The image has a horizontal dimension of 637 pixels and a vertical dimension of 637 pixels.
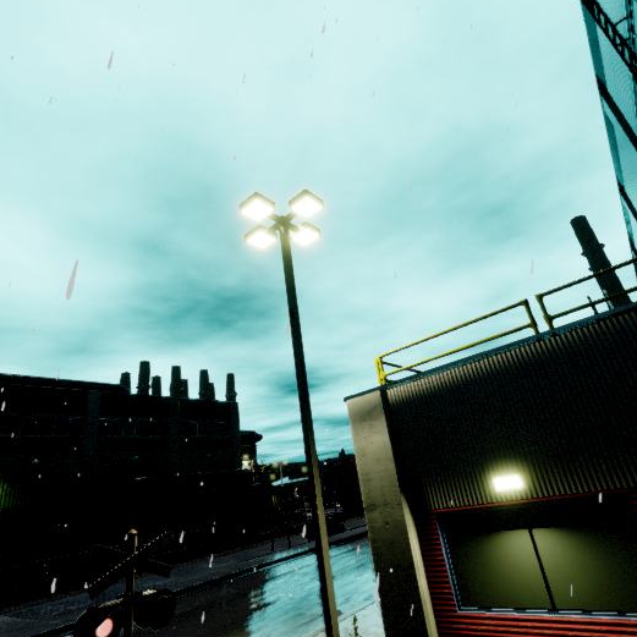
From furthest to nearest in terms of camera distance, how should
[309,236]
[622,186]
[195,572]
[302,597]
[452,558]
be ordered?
[195,572] > [622,186] > [302,597] > [309,236] > [452,558]

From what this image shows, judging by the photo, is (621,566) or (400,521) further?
(400,521)

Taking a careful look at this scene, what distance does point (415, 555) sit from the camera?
278 inches

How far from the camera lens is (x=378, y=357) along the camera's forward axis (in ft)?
31.2

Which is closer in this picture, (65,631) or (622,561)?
(622,561)

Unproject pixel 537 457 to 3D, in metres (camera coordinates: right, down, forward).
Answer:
(3.61, 2.28, 6.26)

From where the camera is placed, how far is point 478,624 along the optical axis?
6304 mm

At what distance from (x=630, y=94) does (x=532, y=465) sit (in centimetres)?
1233

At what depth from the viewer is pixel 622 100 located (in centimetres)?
1267

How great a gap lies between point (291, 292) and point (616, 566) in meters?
7.74

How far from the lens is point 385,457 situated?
786 cm

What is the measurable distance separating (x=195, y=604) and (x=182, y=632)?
4.11 m

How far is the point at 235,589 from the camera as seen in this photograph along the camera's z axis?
58.4ft

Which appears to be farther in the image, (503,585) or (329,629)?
(329,629)

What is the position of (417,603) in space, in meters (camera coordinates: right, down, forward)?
(1.77, 5.01, 6.82)

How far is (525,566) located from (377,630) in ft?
15.6

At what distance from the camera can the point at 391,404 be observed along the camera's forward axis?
8271 mm

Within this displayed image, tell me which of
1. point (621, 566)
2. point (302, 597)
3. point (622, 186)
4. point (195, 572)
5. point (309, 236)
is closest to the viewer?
point (621, 566)

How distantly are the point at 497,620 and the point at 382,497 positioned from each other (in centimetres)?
258

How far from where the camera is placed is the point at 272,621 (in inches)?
477

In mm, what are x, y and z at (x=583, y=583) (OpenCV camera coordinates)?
(3937, 3916, 5621)

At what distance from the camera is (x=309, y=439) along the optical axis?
828 centimetres

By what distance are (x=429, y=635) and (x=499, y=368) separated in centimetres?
470
